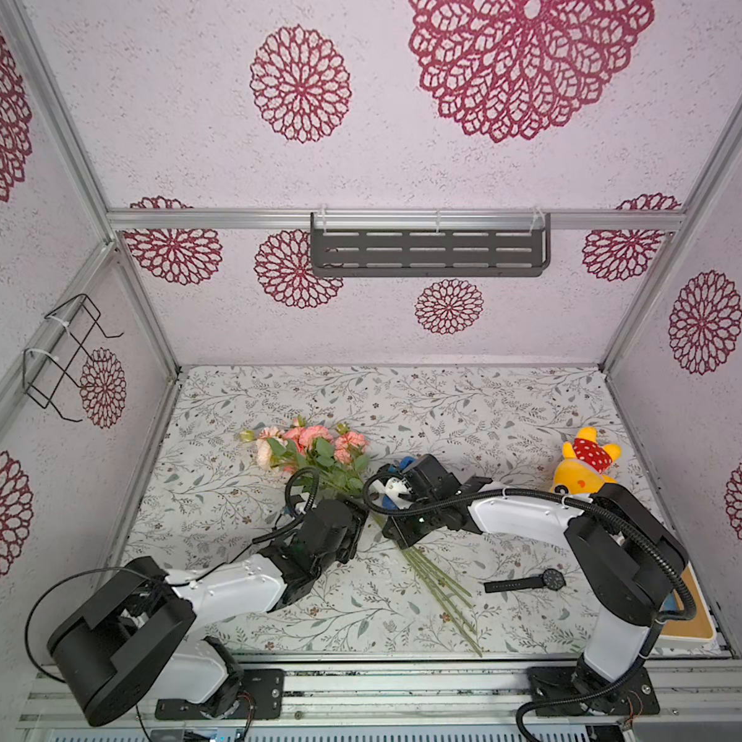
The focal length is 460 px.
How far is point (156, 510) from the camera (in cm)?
97.5
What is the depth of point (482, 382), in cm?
121.1
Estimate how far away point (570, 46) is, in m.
0.743
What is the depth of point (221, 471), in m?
1.033
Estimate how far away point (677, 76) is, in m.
0.775
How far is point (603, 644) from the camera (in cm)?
60.7
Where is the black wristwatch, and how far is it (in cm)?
(555, 579), 87.1 cm
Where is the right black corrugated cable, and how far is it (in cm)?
(578, 499), 54.3 cm
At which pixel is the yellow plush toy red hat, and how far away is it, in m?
(586, 464), 0.964 m
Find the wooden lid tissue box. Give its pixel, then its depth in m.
(698, 632), 0.765 m
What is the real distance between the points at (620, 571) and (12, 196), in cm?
99.3
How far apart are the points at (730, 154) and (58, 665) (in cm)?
125.3
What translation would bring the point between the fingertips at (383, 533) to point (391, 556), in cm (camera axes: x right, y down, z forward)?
1.6, 4.6, 0.2
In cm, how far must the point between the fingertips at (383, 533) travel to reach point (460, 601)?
18.8
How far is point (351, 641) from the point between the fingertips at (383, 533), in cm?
20.1
